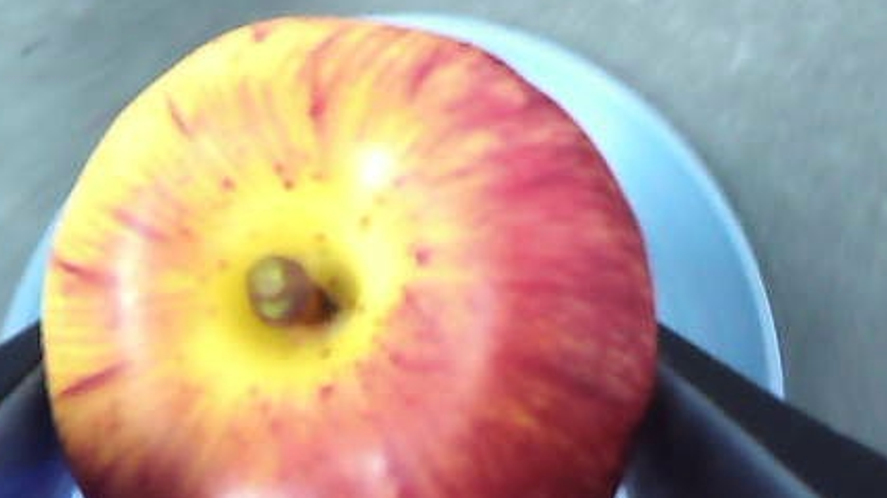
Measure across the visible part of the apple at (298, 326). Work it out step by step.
Physical size ≈ 6.3 cm
Edge pixels: (45, 340), (651, 308)
Size in the image = √((651 − 45)² + (340 − 308)²) = 607 px
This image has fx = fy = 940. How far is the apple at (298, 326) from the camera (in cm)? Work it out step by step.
Depth = focal length × physical size / size in the image = 940 × 6.3 / 607 = 9.8 cm
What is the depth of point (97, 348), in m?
0.095
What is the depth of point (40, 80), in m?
0.330
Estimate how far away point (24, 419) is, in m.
0.100
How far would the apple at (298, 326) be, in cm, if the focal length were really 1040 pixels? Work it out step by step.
Depth = focal length × physical size / size in the image = 1040 × 6.3 / 607 = 10.8 cm
